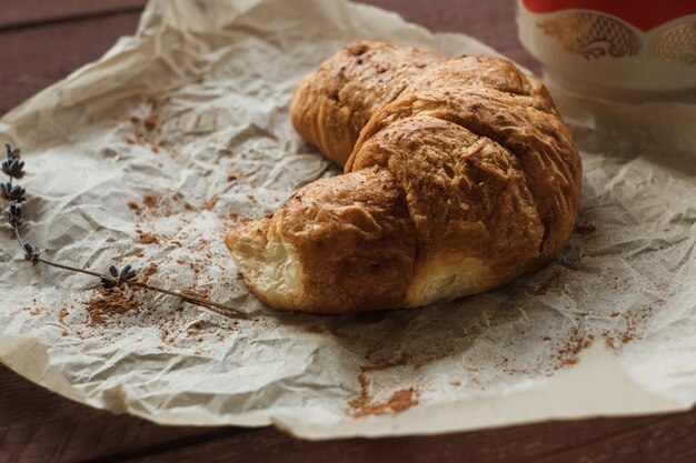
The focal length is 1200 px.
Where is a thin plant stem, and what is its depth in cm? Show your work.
Pixel: (145, 287)
Edges: (20, 244), (247, 318)
Size in the image = √((247 − 20)² + (318 − 244)²) = 239 px
Actual size ≈ 8.7 cm
Distance = focal length × actual size / size in the image = 1200 × 8.7 / 239 = 43.7 cm
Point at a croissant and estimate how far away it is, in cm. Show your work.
Pixel: (415, 185)
Edges: (238, 265), (558, 119)
Size in the image = √((558 − 238)² + (265 − 119)²) = 352 px
Actual size ≈ 12.6 cm
Distance = focal length × actual size / size in the image = 1200 × 12.6 / 352 = 43.0 cm
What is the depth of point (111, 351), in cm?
41.6
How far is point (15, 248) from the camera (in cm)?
46.8
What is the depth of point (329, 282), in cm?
41.9
